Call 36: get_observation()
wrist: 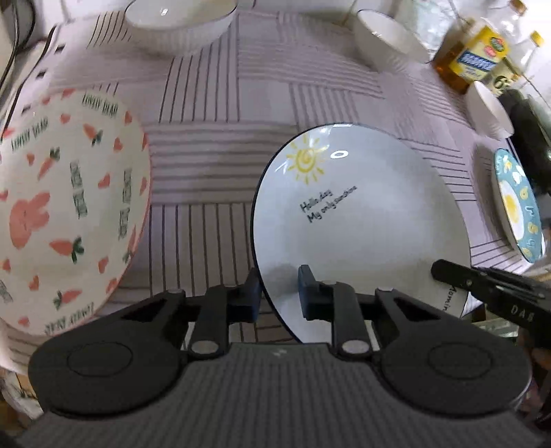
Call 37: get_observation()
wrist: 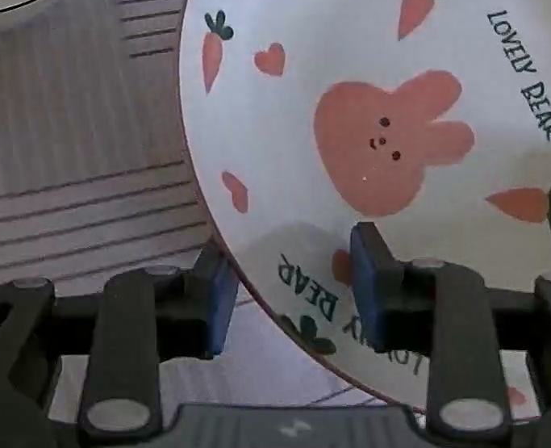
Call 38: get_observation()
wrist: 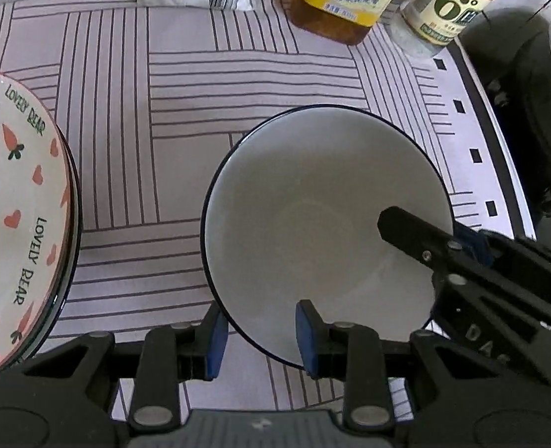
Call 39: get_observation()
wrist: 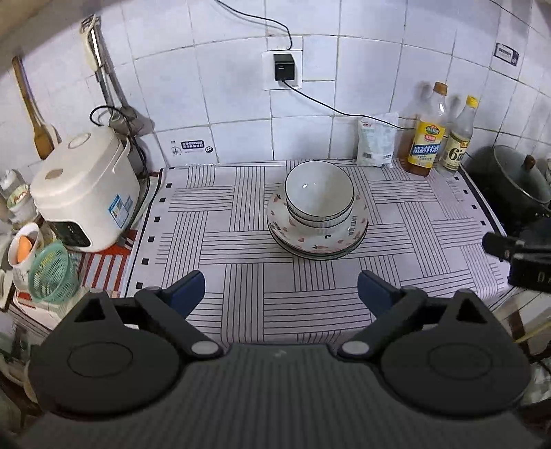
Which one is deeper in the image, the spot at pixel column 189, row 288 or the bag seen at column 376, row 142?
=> the bag seen at column 376, row 142
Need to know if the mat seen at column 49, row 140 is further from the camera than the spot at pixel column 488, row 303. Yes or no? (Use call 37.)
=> yes
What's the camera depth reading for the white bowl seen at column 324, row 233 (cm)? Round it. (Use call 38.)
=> approximately 19 centimetres
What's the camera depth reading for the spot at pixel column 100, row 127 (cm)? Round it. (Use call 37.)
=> approximately 30 centimetres
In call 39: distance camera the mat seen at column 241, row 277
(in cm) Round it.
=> approximately 48 centimetres
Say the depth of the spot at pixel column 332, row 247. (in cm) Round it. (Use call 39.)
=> approximately 47 centimetres
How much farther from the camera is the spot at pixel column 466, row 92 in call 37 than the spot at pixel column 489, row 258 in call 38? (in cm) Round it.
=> 3 centimetres
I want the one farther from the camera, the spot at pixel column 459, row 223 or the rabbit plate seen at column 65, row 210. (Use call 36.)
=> the spot at pixel column 459, row 223
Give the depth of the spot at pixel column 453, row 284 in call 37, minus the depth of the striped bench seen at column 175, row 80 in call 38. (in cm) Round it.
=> -17 centimetres
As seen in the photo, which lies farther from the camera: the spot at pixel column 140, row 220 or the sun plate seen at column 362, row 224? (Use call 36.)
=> the sun plate seen at column 362, row 224
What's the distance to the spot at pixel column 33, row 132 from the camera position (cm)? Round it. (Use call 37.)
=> approximately 29 centimetres
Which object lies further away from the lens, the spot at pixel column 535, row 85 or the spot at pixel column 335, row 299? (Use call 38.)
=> the spot at pixel column 535, row 85
